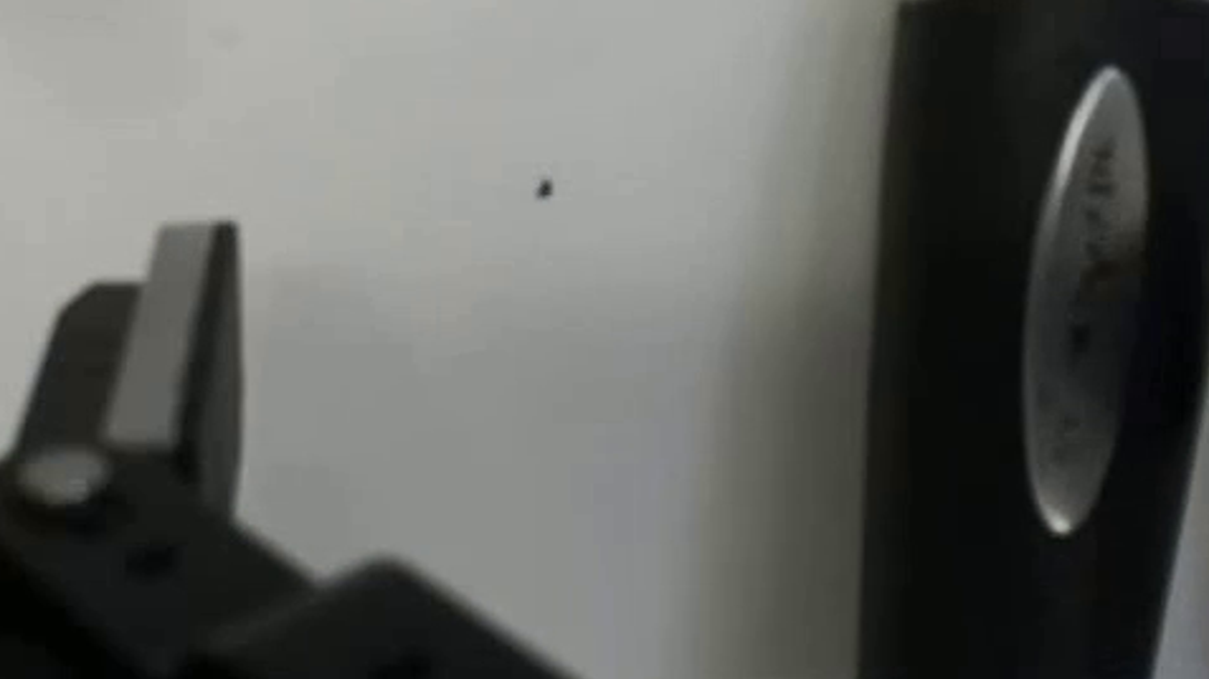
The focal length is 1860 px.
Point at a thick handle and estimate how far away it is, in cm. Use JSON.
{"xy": [1050, 158], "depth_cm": 16.3}
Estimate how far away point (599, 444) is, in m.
0.195
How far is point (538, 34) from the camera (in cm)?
19.0
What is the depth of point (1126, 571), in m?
0.168
